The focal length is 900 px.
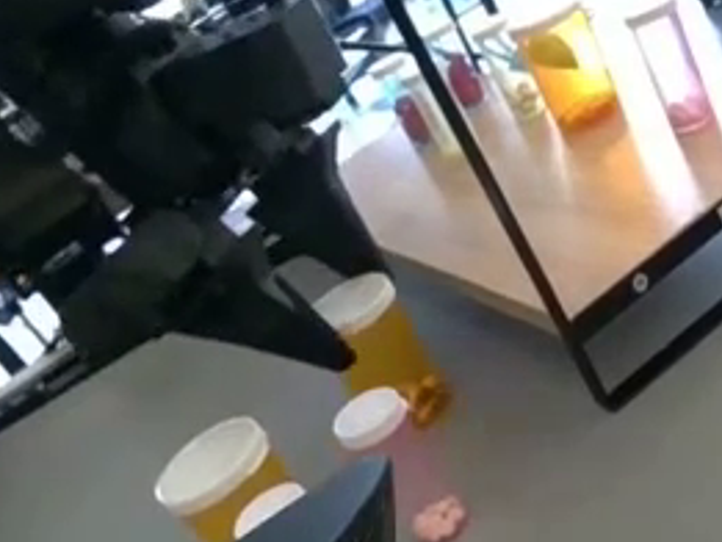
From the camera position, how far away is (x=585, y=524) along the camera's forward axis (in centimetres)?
29.7

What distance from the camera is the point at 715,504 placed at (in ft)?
0.890

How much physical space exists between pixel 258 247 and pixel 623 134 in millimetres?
204

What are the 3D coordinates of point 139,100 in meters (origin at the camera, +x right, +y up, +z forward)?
(-0.079, 0.061, 0.360)

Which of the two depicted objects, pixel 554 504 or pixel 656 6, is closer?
pixel 554 504

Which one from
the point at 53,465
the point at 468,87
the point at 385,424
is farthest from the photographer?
the point at 468,87

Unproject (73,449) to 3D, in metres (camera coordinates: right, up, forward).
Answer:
(-0.179, -0.115, 0.606)

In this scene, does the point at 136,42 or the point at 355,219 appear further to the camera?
the point at 355,219

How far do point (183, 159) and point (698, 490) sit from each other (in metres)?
0.222

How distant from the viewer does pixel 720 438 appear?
29.7 cm

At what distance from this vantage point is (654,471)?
0.301 meters

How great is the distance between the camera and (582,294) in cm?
34.2

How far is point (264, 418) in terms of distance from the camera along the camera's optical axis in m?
0.500

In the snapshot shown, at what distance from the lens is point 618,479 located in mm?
306

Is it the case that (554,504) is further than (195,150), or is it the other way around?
(195,150)

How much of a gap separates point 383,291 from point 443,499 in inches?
4.01

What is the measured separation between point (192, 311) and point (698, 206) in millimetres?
204

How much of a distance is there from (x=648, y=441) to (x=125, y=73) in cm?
23.4

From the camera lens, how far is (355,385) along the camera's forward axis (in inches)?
15.49

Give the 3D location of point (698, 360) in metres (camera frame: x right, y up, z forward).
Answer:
(0.133, -0.035, 0.343)

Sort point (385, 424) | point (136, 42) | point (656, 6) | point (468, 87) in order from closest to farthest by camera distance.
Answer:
point (385, 424) → point (136, 42) → point (656, 6) → point (468, 87)

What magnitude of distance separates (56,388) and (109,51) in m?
0.420

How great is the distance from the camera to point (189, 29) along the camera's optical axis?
1.198 feet
